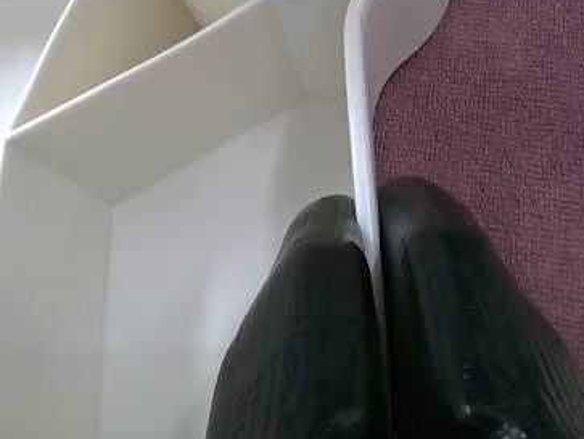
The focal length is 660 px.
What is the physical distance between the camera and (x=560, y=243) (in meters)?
0.117

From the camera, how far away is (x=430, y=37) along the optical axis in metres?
0.131

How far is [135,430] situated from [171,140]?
0.059 meters

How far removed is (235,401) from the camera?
0.063 m

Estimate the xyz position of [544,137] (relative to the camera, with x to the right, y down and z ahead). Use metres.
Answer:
(0.048, -0.016, 0.123)

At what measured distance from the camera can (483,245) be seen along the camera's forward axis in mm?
72

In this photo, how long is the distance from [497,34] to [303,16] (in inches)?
1.65

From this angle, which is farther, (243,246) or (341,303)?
(243,246)

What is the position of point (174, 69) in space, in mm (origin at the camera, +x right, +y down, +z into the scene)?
(-22, -28, 120)

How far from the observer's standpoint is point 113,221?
150mm

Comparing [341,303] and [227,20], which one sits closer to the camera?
[341,303]

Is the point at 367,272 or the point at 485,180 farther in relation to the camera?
the point at 485,180

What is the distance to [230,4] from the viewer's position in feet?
0.386

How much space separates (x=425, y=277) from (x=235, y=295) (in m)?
0.075

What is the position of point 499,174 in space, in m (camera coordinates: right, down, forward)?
(0.039, -0.009, 0.123)

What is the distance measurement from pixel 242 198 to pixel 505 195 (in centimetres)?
5.5

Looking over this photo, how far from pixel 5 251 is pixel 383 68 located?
0.079 metres

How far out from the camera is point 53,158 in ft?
0.429

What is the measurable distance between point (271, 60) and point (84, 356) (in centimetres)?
7.0

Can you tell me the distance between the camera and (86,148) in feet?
0.427

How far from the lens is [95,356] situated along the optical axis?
0.457 feet
